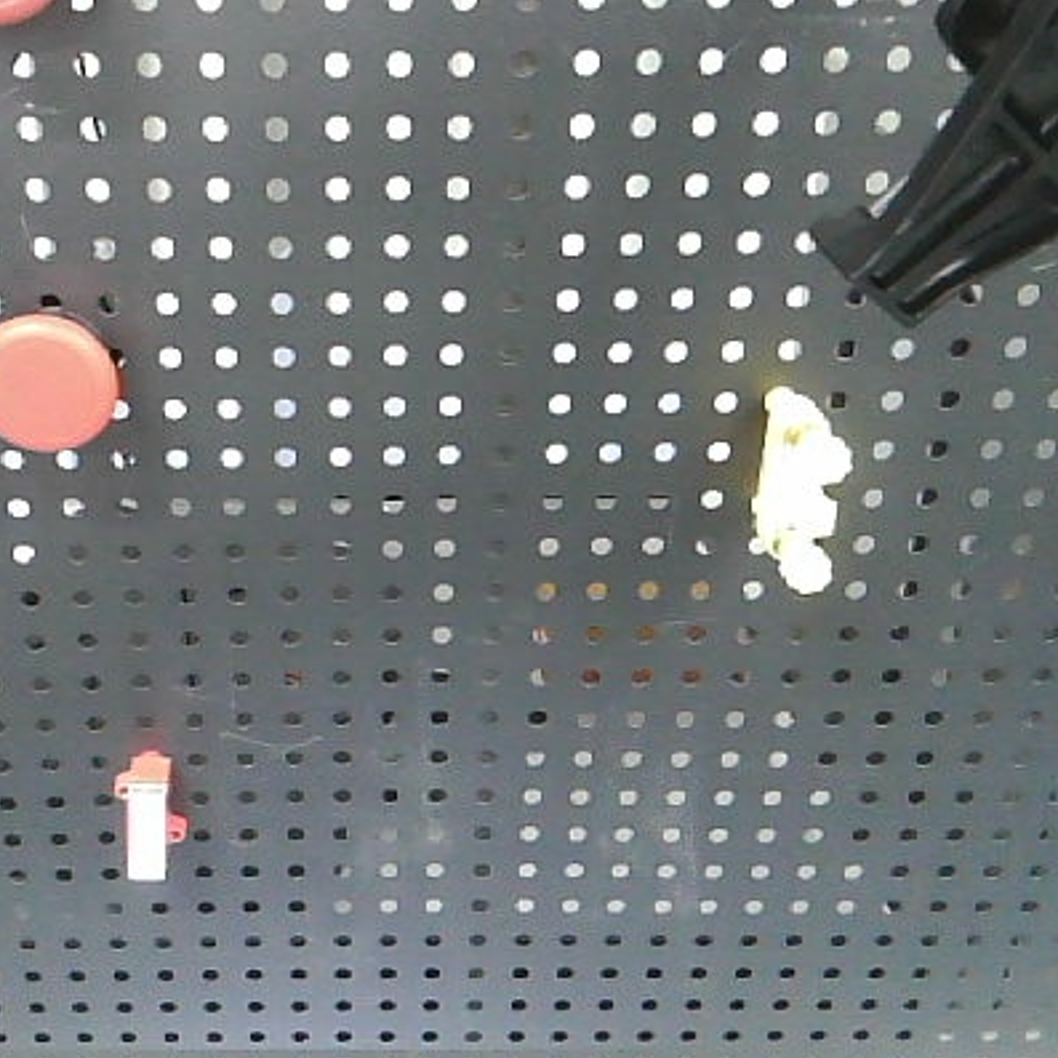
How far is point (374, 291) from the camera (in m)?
0.360
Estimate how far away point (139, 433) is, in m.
0.378
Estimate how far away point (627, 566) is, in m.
0.400
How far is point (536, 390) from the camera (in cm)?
37.3
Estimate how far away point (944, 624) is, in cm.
41.1
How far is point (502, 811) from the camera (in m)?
0.440
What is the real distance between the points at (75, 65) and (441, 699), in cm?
21.8
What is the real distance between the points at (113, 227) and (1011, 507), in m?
0.276
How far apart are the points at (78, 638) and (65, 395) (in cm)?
9.4
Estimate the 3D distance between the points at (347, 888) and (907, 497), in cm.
22.5
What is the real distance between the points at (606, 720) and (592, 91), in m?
0.197
